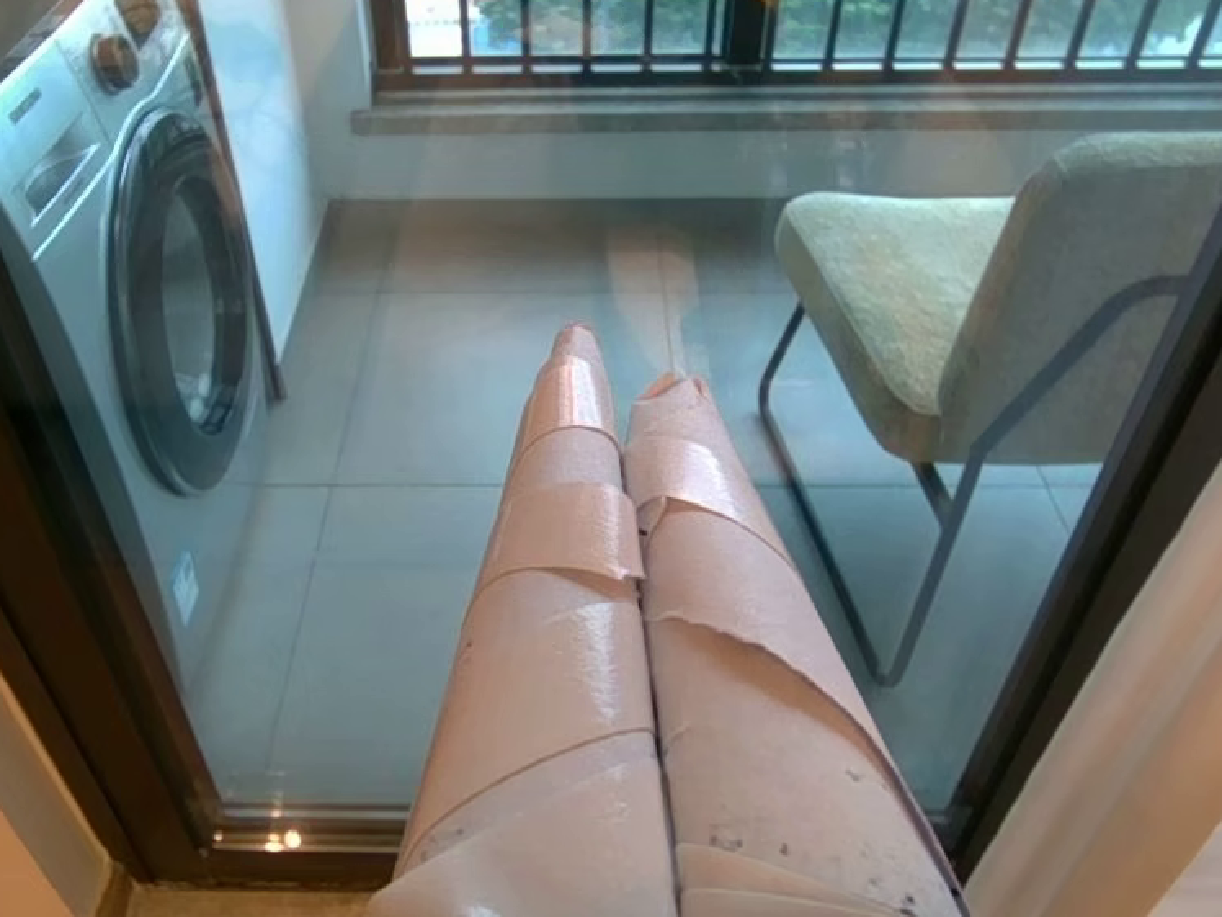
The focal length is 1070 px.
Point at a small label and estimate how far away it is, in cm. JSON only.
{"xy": [188, 572], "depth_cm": 104.4}
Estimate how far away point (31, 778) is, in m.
1.037
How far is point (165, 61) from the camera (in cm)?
68.9
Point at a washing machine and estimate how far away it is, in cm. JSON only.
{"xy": [87, 131], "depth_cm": 71.7}
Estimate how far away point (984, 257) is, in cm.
74.4
